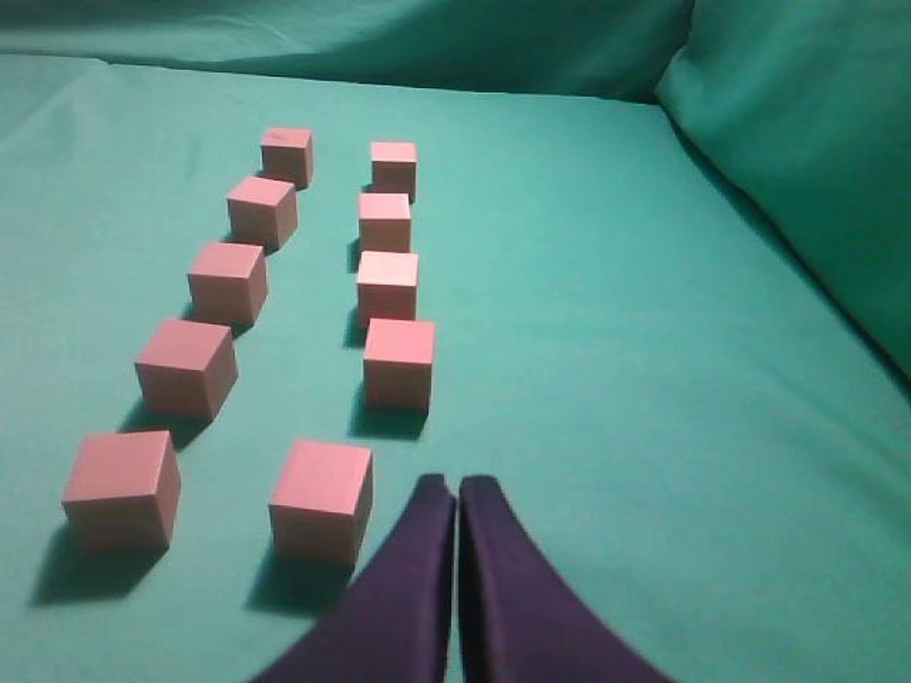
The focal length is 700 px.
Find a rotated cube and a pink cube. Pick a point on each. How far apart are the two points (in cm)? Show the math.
Rotated cube: at (229, 283), depth: about 33.9 cm
Pink cube: at (320, 504), depth: about 22.8 cm
Offset across the image: about 10.1 cm
Depth offset = 33.9 - 22.8 = 11.1 cm
Distance = sqrt(offset across the image^2 + depth offset^2) = sqrt(10.1^2 + 11.1^2) = 15.0 cm
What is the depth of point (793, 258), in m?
0.442
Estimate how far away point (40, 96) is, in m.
0.576
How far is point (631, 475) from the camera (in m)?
0.287
